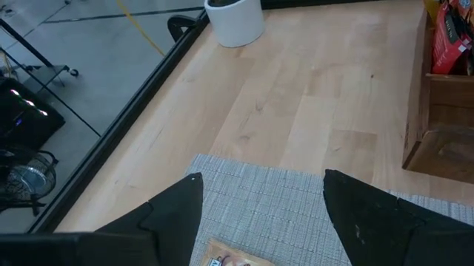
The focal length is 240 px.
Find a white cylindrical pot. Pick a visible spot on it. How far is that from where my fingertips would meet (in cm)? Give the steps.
Where the fingertips would meet: pixel (261, 177), depth ≈ 11.0 cm
White cylindrical pot: pixel (235, 18), depth ≈ 39.2 cm
Ahead = object depth - fingertip depth = 39.2 - 11.0 = 28.2 cm
Right of the fingertips ≈ -1.5 cm
Down from the fingertips ≈ -21.1 cm
Straight-line distance = √(ahead² + right² + down²) = √(28.2² + (-1.5)² + (-21.1)²) = 35.3 cm
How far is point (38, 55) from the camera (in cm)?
249.2
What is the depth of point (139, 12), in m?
3.045
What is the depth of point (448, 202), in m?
0.202
